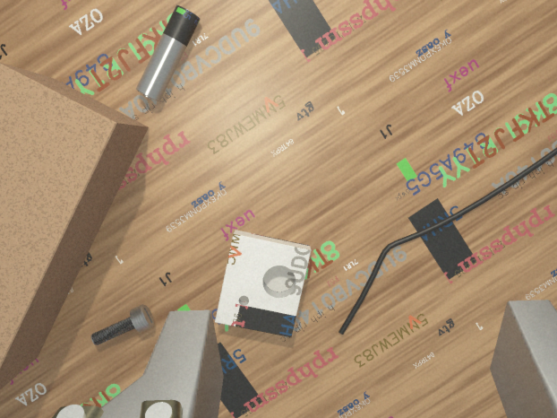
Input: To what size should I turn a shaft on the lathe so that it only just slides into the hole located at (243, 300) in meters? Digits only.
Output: 0.008
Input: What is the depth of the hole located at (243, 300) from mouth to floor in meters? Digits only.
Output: 0.009
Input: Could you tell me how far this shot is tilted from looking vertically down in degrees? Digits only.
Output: 7
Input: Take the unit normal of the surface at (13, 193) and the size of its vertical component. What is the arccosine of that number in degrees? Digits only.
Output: 0
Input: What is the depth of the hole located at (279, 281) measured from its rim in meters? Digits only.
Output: 0.017
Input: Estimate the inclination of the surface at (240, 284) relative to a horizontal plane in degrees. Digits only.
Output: 0
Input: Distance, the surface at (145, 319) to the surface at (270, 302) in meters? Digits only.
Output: 0.092
